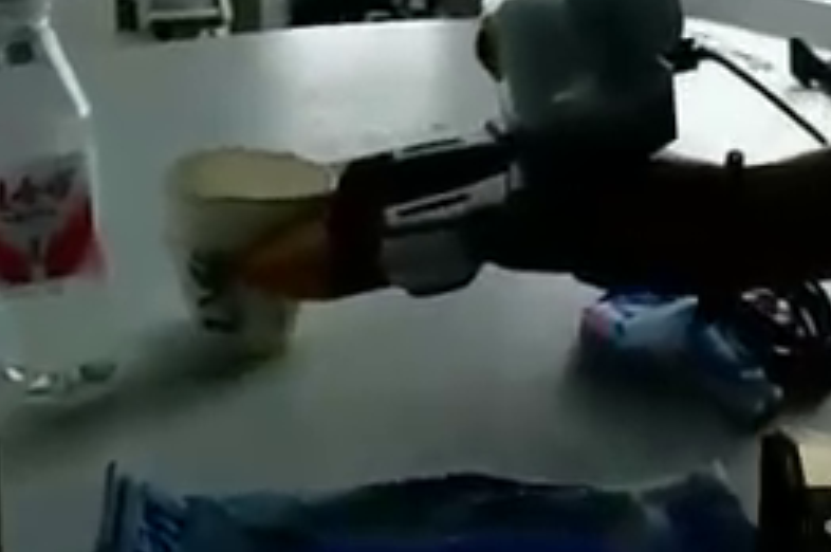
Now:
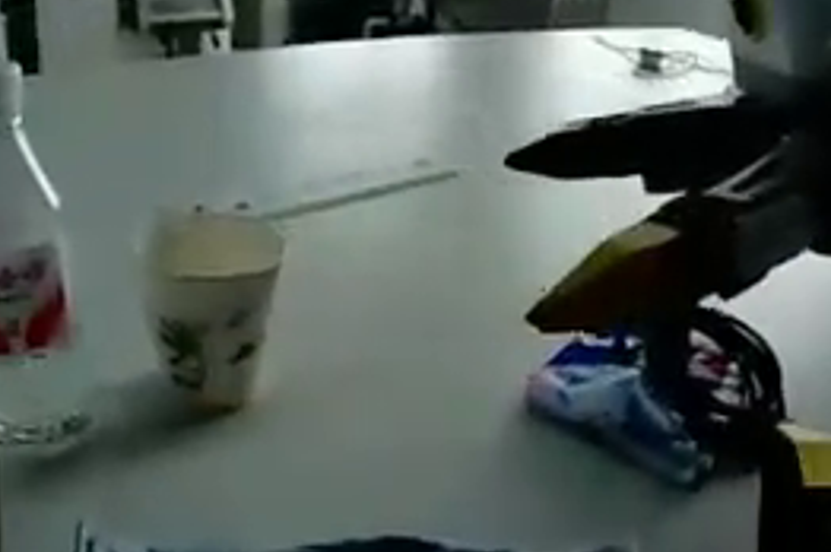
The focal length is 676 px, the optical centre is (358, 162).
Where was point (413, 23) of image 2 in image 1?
[414, 15]
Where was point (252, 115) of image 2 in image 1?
[261, 90]
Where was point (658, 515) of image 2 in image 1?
[736, 445]
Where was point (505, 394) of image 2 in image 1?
[558, 330]
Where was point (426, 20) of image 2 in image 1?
[426, 13]
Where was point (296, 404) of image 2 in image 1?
[335, 349]
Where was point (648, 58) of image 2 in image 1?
hidden
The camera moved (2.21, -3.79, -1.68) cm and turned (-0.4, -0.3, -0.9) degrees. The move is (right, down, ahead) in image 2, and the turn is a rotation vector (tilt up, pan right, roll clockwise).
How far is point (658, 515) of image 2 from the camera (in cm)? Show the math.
Match in image 1: (736, 445)
Lens distortion: too large to triangulate
Depth: about 25.3 cm
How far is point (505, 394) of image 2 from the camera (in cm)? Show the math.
Match in image 1: (558, 330)
Lens distortion: too large to triangulate
Depth: about 33.9 cm
